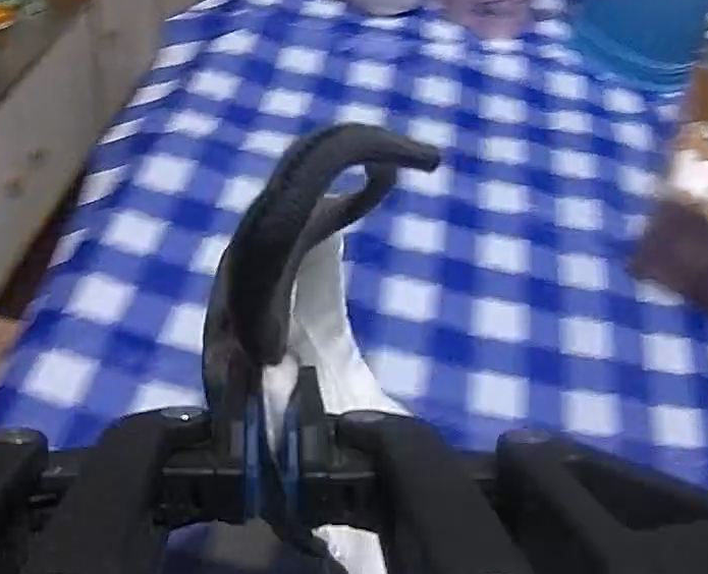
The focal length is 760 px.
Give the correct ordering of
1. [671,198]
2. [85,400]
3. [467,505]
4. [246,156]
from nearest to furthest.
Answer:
[467,505] → [85,400] → [671,198] → [246,156]

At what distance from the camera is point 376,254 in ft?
1.510

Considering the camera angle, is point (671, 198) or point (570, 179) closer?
point (671, 198)

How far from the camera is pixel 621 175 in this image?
21.76 inches

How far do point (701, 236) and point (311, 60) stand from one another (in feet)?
1.082

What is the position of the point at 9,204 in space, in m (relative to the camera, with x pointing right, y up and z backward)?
(-0.529, 0.120, -1.080)

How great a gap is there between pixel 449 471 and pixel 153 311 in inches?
13.24

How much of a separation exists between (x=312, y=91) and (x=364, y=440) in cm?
48.4

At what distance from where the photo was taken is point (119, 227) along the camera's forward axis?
1.441 feet

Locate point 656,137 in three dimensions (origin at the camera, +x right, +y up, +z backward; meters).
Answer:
(0.257, 0.119, -0.595)

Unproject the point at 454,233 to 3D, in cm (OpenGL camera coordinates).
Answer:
(6.5, 3.4, -48.3)

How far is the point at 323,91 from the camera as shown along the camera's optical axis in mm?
562

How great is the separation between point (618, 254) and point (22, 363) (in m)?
0.378

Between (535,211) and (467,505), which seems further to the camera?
(535,211)

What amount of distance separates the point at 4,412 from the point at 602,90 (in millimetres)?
538

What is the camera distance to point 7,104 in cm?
99.3

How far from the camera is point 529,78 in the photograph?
2.034 ft

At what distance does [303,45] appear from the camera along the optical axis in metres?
0.594

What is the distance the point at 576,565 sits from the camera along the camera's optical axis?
0.074 meters

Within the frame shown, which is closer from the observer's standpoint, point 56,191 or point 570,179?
point 570,179

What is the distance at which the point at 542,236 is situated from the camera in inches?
19.50

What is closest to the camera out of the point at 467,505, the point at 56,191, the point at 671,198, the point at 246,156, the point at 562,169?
the point at 467,505

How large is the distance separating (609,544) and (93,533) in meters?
0.052
